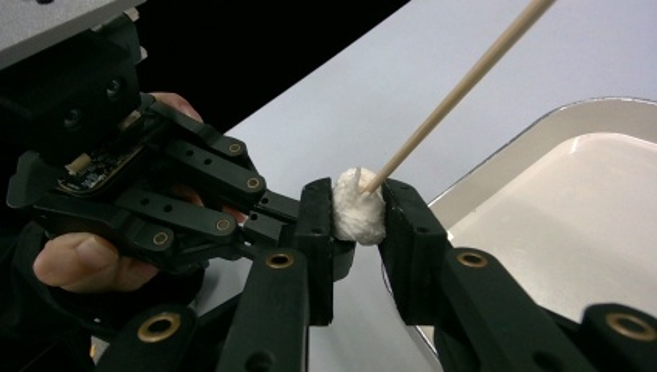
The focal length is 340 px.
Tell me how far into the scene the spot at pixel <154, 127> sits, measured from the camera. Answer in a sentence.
The distance from the camera to the spot at pixel <154, 127> is 14 centimetres.
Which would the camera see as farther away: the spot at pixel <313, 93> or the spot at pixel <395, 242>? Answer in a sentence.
Between the spot at pixel <313, 93> and the spot at pixel <395, 242>, the more distant from the lens is the spot at pixel <313, 93>.
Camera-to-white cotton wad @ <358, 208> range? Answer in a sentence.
The image puts the white cotton wad @ <358, 208> at a depth of 9 centimetres.
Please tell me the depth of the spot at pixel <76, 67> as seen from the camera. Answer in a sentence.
The range from the camera to the spot at pixel <76, 67> is 11 centimetres.
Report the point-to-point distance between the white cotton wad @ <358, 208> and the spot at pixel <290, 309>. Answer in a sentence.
The estimated distance from the spot at pixel <290, 309> to the white cotton wad @ <358, 208> is 4 centimetres.
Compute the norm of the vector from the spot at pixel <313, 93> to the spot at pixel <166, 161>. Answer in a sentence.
Between the spot at pixel <313, 93> and the spot at pixel <166, 161>, the distance is 29 centimetres.
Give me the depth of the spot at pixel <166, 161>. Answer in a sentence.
From where the picture was taken, the spot at pixel <166, 161> is about 14 centimetres away.
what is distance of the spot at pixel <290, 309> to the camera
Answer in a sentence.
From where the picture was taken, the spot at pixel <290, 309> is about 5 centimetres away.
